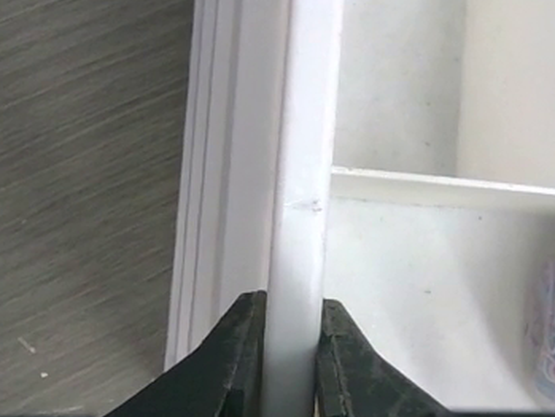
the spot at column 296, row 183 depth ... 110 mm
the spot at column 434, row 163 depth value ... 214 mm
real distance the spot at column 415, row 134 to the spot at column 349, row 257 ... 57 mm
